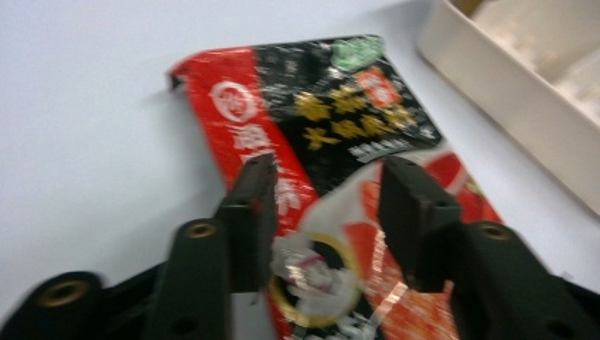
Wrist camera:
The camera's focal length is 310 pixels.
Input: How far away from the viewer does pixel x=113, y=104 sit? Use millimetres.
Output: 179 mm
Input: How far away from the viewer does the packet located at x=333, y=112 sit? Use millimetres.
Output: 184 mm
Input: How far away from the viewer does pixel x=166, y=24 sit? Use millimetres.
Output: 221 mm
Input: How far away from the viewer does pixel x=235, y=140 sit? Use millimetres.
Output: 161 mm
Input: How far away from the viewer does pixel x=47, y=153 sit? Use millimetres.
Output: 156 mm
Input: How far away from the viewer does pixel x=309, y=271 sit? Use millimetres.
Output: 131 mm
